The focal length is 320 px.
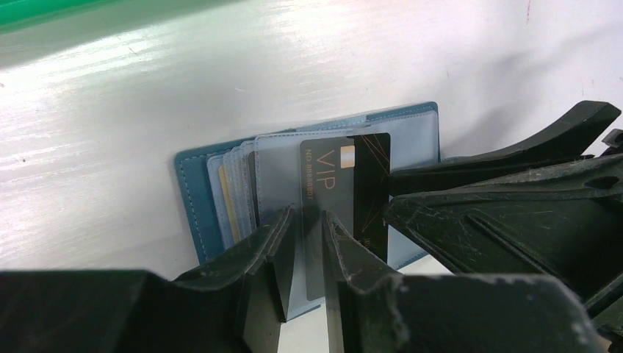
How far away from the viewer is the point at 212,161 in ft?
0.460

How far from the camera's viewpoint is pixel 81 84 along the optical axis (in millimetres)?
112

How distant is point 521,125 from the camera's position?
25.9 cm

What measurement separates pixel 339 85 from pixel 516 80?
16.3cm

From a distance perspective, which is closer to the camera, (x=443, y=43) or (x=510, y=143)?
(x=443, y=43)

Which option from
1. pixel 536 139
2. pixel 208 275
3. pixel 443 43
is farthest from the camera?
pixel 443 43

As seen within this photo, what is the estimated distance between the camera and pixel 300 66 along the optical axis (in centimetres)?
15.3

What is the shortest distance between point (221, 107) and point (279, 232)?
63mm

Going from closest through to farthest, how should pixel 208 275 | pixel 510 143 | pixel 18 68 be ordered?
1. pixel 208 275
2. pixel 18 68
3. pixel 510 143

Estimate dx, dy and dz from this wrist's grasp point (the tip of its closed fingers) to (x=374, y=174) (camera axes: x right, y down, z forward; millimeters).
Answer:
(36, -20, 23)

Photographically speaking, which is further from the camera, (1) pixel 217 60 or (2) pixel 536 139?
(2) pixel 536 139

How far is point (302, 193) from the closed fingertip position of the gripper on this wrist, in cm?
1.3

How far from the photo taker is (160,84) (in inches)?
4.91

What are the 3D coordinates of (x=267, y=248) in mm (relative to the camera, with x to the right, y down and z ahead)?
(-14, 20, 94)

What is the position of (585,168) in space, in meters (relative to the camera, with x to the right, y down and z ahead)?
(0.112, -0.005, 0.130)

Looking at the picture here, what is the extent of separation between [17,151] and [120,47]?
1.96 inches

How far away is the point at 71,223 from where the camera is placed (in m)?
0.120

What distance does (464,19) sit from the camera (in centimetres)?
20.1

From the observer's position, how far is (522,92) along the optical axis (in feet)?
0.820

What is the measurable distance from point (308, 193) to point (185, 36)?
3.39 inches

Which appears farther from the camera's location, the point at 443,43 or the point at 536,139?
the point at 443,43

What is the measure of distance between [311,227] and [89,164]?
0.098 metres

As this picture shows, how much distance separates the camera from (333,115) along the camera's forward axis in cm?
16.8

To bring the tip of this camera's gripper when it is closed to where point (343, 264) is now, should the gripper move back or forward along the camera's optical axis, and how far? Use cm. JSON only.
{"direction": "back", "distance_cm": 6.7}

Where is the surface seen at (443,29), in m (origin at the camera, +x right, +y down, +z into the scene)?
(0.078, -0.092, 0.194)

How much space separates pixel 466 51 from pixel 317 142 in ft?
0.429

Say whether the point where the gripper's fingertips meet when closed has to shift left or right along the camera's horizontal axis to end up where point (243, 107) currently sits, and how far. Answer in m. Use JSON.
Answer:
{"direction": "left", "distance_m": 0.028}
